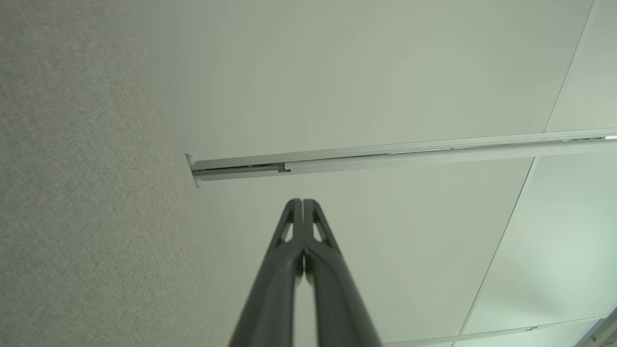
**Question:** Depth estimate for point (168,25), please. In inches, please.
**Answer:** 22.3

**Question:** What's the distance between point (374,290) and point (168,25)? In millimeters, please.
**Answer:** 1091

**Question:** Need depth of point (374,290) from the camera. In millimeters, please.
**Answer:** 1048

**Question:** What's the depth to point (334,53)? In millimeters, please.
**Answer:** 625

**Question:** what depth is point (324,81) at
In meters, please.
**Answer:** 0.653

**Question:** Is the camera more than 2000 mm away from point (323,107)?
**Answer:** Nope

